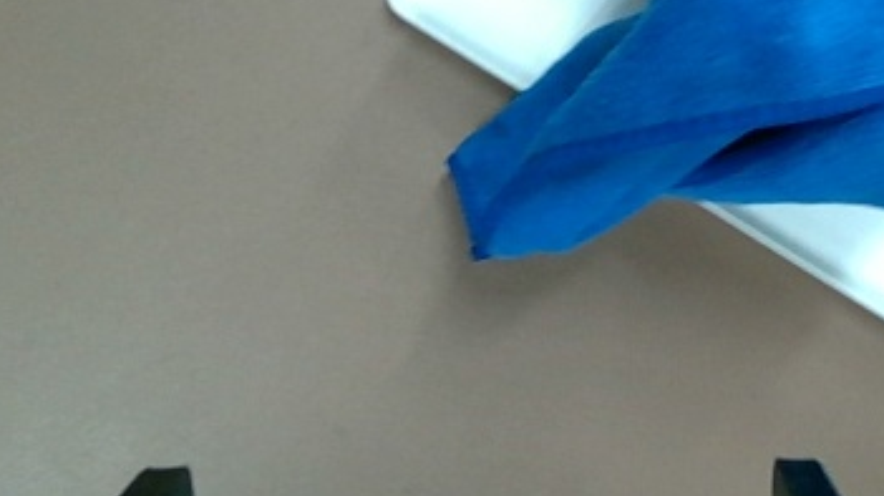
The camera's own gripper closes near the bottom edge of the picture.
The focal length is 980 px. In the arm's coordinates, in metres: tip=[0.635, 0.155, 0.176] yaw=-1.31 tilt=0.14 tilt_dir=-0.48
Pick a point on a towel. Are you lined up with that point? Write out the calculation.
Towel: pixel (870, 3)
Spot straight below the gripper: (472, 301)
Gap right in the picture ≈ 0.086 m
Gap up in the picture ≈ 0.085 m
Picture right, in the arm's axes = (cos(yaw), sin(yaw)) = (cos(-1.31), sin(-1.31)) = (0.258, -0.966)
Picture up, in the arm's axes = (-sin(yaw), cos(yaw)) = (0.966, 0.258)
Move = gap right × picture right + gap up × picture up = 0.086 × (0.258, -0.966) + 0.085 × (0.966, 0.258) = (0.104, -0.061) m
Goal = tip + move = (0.635, 0.155) + (0.104, -0.061) = (0.739, 0.094) m
Length of the move = √(0.104² + (-0.061)²) = 0.121 m
Lined up (within 0.02 m)? 0.121 ≥ 0.02, so no
